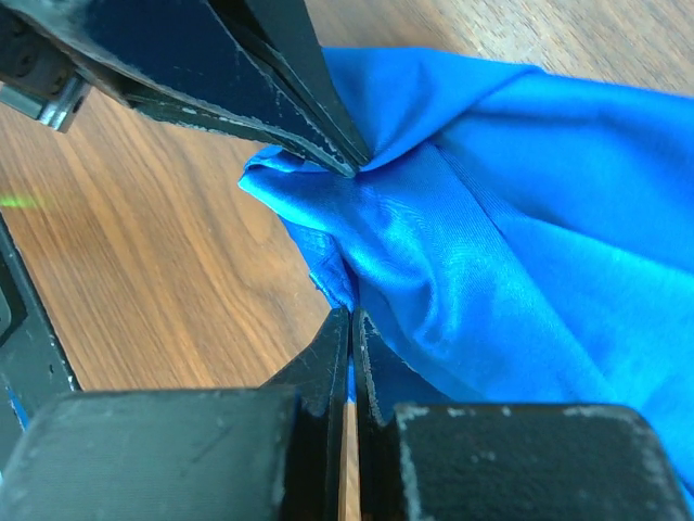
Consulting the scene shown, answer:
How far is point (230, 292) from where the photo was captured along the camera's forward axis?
20.7 centimetres

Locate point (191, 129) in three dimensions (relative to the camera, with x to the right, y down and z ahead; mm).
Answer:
(-81, -68, 210)

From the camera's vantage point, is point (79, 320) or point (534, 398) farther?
point (79, 320)

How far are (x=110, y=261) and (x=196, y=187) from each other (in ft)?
0.259

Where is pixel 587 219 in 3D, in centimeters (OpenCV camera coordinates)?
(7.6, -1.6, 13.9)

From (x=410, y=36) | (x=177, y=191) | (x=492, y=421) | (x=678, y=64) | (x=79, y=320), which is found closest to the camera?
(x=492, y=421)

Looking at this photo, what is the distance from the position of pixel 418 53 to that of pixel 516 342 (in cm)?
10.7

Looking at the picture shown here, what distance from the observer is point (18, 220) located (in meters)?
0.281

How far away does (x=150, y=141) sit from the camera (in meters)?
0.223

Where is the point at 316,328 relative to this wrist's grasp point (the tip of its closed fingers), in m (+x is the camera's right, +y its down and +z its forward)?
(-0.016, 0.009, 0.039)

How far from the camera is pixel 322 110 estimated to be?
126 millimetres

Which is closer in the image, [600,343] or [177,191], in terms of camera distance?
[600,343]

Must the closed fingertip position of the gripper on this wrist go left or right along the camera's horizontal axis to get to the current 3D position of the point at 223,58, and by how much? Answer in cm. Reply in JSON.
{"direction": "left", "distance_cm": 2.7}

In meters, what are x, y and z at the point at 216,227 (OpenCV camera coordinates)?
(-0.068, -0.020, 0.208)

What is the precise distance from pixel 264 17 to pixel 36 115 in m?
0.076

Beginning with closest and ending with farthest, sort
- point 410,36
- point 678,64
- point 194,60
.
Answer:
1. point 194,60
2. point 678,64
3. point 410,36

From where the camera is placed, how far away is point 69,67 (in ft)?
0.380

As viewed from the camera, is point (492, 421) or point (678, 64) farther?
point (678, 64)

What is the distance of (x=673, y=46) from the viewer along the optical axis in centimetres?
12.7

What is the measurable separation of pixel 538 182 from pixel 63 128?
151mm

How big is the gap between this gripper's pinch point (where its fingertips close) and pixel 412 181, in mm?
55

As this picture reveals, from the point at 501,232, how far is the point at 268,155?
0.093m

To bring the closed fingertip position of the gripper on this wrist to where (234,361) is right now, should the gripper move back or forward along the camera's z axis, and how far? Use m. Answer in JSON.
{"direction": "forward", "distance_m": 0.060}

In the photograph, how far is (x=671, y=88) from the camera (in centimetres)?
12.8

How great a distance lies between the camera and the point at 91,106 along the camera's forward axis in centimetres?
24.1

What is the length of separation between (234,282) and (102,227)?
101 mm

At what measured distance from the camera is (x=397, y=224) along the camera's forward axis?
157 millimetres
